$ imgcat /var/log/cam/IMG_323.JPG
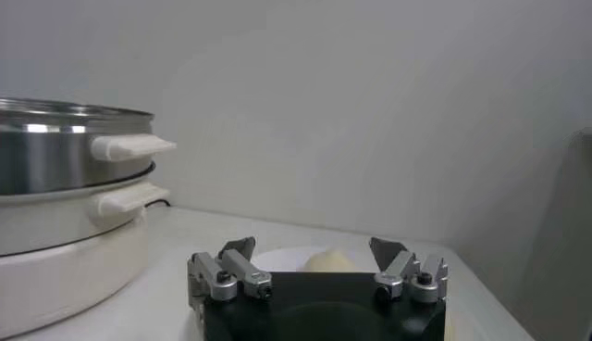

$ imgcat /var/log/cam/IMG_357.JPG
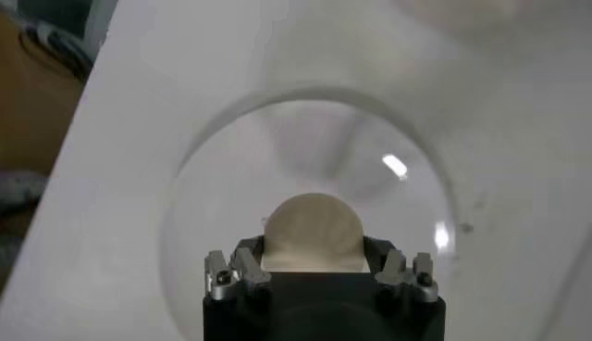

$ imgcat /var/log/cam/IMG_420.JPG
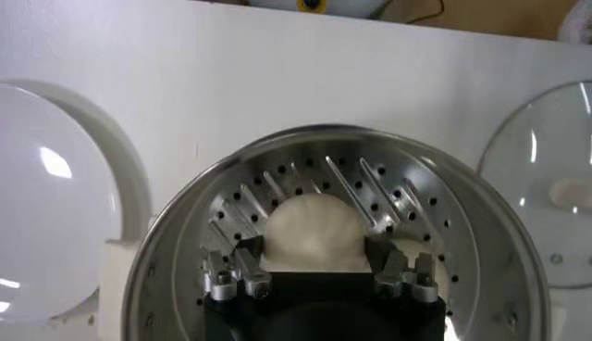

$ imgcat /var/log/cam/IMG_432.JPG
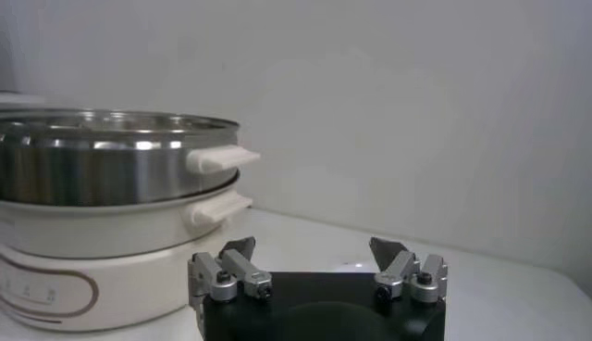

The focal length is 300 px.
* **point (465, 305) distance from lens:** 42.9 cm
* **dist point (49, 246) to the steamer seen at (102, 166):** 10.0 cm
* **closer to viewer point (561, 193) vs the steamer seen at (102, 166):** The steamer seen at (102, 166)
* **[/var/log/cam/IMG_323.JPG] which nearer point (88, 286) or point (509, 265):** Point (88, 286)
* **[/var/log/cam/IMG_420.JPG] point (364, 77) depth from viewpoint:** 39.7 cm
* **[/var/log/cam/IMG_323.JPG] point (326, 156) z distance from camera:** 64.8 cm
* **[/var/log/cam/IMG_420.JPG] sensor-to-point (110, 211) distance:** 40.5 cm
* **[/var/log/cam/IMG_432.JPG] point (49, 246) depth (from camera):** 29.2 cm
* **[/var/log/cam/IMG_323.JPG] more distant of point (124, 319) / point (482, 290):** Point (482, 290)
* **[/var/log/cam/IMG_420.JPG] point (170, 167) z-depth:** 40.6 cm
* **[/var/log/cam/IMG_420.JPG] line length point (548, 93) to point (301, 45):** 33.5 cm
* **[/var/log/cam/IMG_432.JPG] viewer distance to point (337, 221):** 67.7 cm
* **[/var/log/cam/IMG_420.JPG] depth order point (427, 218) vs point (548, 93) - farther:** Point (548, 93)
